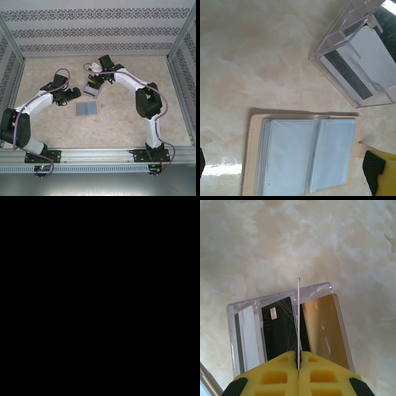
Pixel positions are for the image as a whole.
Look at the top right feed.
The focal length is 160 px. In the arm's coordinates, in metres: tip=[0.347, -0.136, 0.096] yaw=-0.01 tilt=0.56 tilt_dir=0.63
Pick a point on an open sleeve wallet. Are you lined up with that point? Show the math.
Open sleeve wallet: at (301, 158)
Spot straight below the gripper: (247, 121)
Offset right in the image ≈ 0.065 m
Offset up in the image ≈ -0.053 m
Image right, in the arm's axes = (cos(yaw), sin(yaw)) = (cos(-0.01), sin(-0.01)) = (1.000, -0.010)
Image up, in the arm's axes = (-sin(yaw), cos(yaw)) = (0.010, 1.000)
Move = offset right * image right + offset up * image up = 0.065 * (1.000, -0.010) + (-0.053) * (0.010, 1.000) = (0.064, -0.054) m
Target = tip + move = (0.347, -0.136) + (0.064, -0.054) = (0.411, -0.190) m
Length of the move = sqrt(0.064^2 + (-0.054)^2) = 0.084 m
Lined up (within 0.02 m)? 0.084 >= 0.02, so no
